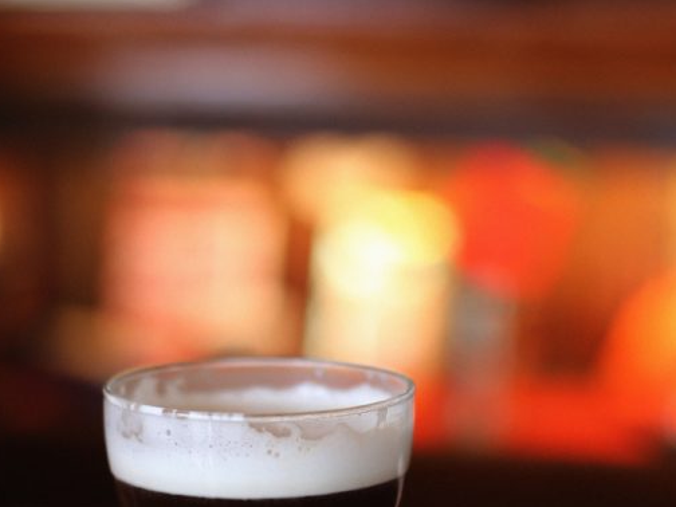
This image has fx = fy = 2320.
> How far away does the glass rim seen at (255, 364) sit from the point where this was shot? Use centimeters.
59.0 cm
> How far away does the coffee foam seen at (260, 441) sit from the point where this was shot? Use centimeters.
52.4 cm
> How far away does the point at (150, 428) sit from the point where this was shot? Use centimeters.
53.4 cm
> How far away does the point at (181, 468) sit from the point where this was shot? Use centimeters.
53.2 cm
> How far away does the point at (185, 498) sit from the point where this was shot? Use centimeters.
53.6 cm
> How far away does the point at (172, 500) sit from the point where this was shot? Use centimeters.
54.0 cm
